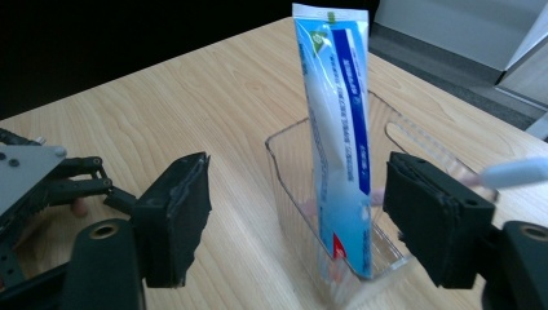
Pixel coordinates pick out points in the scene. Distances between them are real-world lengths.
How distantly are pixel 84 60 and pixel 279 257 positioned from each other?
715 millimetres

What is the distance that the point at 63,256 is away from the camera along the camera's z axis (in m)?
0.26

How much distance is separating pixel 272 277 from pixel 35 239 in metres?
0.23

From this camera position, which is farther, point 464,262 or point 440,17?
point 440,17

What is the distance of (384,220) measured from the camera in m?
0.26

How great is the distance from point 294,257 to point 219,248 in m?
0.07

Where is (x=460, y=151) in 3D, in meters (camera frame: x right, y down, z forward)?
(0.212, -0.003, 0.316)

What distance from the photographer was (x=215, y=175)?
312 mm

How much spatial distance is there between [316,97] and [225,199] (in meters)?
0.16

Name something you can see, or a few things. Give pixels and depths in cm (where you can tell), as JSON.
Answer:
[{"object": "pale toothbrush handle", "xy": [517, 175], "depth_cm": 13.3}, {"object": "clear plastic container", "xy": [288, 194]}]

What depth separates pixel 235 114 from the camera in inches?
14.91

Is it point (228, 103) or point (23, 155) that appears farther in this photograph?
point (228, 103)

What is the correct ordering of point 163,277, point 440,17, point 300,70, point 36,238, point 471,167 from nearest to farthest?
point 163,277 < point 36,238 < point 471,167 < point 300,70 < point 440,17

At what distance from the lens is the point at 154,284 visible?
0.07m

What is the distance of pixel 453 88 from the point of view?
4.393 feet

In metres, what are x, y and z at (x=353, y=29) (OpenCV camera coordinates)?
(0.053, -0.084, 0.186)

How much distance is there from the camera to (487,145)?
32.0 centimetres

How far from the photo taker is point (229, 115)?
0.38 metres
